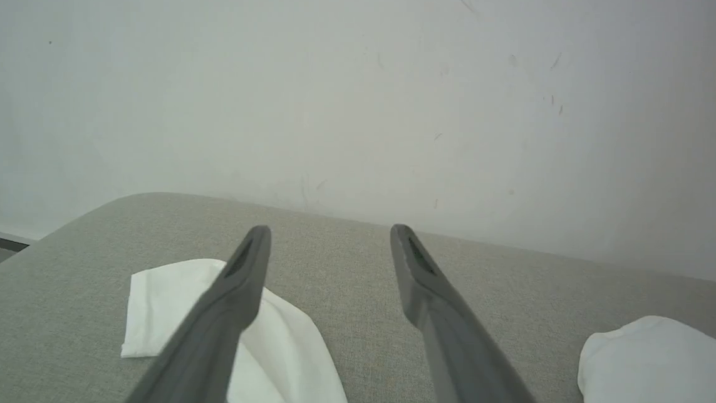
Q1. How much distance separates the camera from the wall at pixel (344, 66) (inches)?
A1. 19.8

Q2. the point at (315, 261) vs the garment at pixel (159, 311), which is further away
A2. point at (315, 261)

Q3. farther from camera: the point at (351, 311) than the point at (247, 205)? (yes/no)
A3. No.

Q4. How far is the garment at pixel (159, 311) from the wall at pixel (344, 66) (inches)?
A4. 16.9

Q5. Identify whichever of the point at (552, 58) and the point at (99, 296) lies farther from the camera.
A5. point at (552, 58)

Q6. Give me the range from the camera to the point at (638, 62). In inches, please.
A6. 18.1

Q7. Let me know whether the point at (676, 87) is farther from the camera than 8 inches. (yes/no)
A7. Yes.

